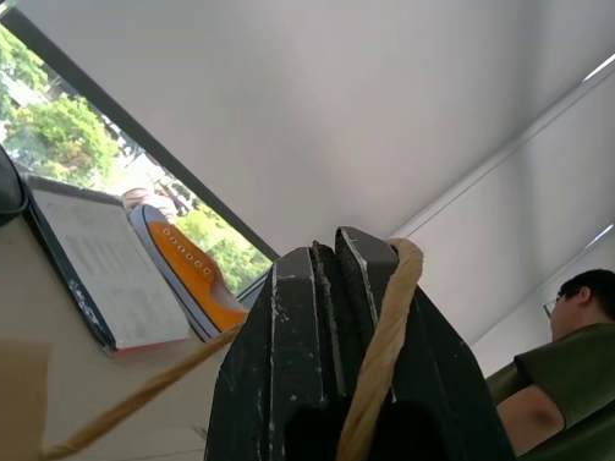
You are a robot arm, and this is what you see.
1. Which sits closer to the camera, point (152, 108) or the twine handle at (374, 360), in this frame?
the twine handle at (374, 360)
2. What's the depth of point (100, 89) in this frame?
778 millimetres
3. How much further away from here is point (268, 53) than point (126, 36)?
147 millimetres
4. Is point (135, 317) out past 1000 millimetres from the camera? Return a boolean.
false
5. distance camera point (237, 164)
1034 millimetres
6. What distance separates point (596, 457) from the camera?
1000 millimetres
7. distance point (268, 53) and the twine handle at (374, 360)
903 millimetres
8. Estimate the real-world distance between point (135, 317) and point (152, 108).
471 millimetres
